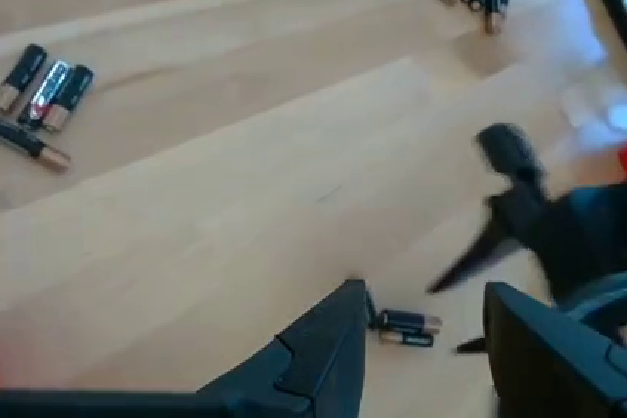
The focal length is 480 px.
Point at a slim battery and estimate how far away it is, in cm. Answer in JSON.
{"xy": [73, 89], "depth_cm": 27.4}
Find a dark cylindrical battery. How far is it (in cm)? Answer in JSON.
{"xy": [33, 57], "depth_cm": 26.5}
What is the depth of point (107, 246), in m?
0.273
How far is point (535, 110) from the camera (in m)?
0.496
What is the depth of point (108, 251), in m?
0.273
